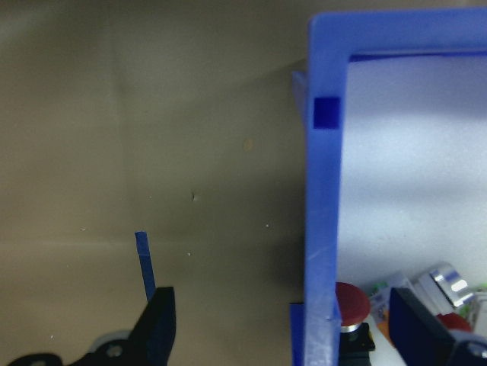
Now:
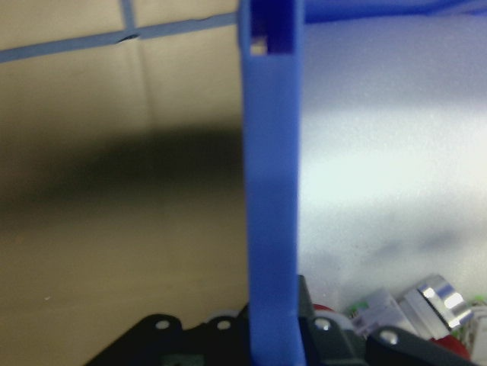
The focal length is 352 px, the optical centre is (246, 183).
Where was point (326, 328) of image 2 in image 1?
on the gripper
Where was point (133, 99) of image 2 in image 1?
out of view
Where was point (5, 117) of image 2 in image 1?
out of view
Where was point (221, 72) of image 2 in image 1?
out of view
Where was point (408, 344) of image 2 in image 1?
on the gripper
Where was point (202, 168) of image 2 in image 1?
out of view
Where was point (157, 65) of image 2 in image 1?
out of view
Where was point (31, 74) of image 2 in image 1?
out of view
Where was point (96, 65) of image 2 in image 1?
out of view
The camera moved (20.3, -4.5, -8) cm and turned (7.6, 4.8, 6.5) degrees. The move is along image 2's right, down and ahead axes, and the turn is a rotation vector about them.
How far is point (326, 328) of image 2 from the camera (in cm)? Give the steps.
Same point in image 1: it moves with the camera, so can't triangulate
Depth: about 10.9 cm
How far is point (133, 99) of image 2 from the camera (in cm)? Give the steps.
Same point in image 1: out of view, so can't triangulate
Depth: about 31.4 cm
